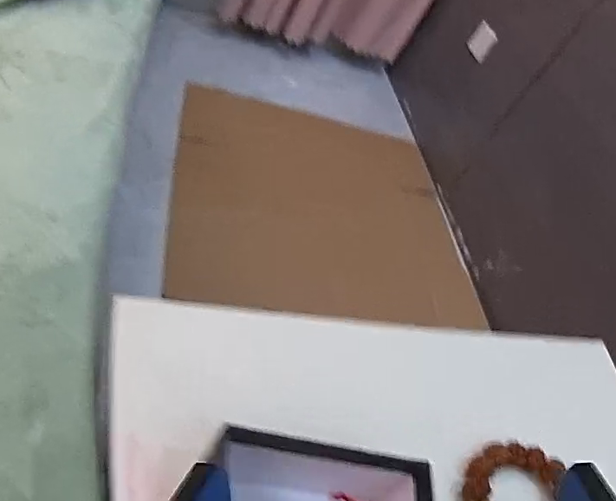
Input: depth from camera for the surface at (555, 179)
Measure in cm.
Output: 100.0 centimetres
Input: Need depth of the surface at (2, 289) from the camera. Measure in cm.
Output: 27.6 centimetres
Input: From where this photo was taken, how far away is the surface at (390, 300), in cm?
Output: 104.3 centimetres
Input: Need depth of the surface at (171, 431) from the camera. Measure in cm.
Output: 26.0 centimetres
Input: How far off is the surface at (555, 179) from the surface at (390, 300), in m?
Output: 0.422 metres
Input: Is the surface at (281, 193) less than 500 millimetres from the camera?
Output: no
